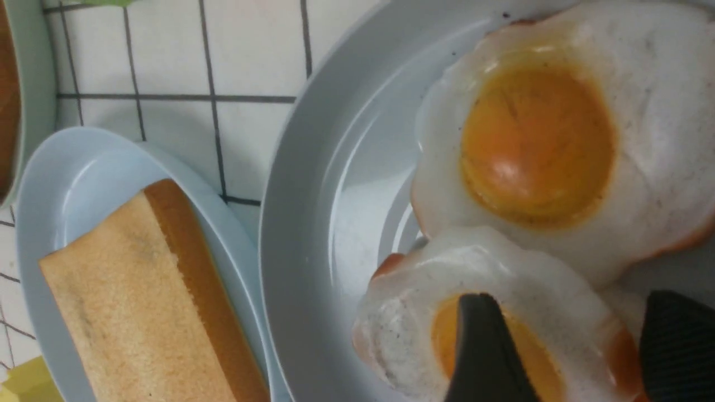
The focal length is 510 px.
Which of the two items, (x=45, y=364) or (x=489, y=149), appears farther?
(x=45, y=364)

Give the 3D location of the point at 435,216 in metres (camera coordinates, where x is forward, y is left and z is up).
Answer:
(0.148, -0.020, -0.002)

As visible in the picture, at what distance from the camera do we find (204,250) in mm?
214

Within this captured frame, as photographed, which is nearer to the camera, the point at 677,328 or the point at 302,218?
the point at 677,328

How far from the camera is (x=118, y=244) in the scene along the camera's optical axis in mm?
225

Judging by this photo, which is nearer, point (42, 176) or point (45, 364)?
point (42, 176)

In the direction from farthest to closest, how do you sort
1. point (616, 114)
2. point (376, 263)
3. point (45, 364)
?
1. point (45, 364)
2. point (376, 263)
3. point (616, 114)

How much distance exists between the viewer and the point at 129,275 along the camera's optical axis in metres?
0.226

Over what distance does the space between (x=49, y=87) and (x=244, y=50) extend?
13.4cm

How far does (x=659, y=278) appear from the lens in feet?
0.417

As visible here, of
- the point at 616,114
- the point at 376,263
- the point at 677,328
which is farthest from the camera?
the point at 376,263

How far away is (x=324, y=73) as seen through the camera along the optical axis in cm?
15.1

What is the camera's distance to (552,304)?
0.394 feet

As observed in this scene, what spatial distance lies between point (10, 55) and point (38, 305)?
0.138 m

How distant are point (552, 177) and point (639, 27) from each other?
0.123 feet

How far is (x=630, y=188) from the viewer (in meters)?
0.118

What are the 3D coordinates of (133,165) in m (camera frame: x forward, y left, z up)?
(0.233, 0.108, 0.021)

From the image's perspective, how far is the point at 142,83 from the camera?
0.223 m

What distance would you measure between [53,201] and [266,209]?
0.165 m

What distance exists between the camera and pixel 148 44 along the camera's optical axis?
0.706 ft

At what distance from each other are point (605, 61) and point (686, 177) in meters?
0.031

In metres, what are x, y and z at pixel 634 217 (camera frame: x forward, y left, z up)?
(0.120, -0.063, -0.002)

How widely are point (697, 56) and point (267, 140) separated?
0.137 meters
